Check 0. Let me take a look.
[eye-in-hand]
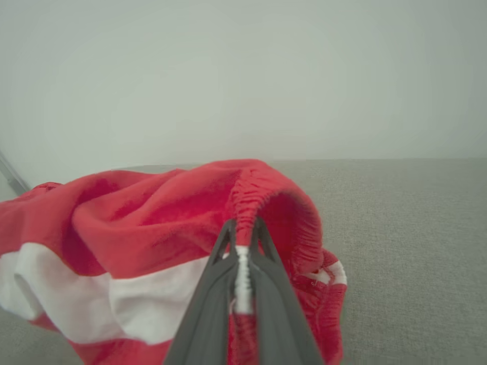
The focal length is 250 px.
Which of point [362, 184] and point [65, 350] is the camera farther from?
point [362, 184]
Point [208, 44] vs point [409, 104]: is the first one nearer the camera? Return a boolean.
False
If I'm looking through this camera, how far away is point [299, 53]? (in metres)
0.549
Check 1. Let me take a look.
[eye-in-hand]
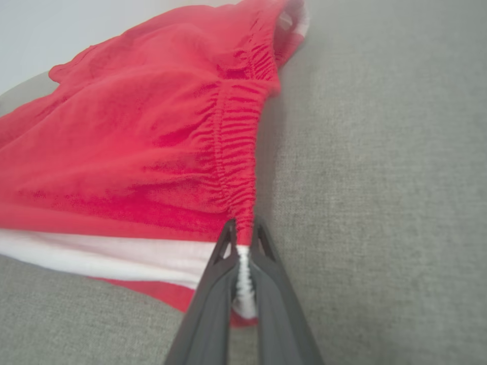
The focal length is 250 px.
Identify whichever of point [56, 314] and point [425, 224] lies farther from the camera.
point [56, 314]
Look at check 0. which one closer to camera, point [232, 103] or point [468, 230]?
point [468, 230]
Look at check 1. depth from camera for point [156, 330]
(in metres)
0.093
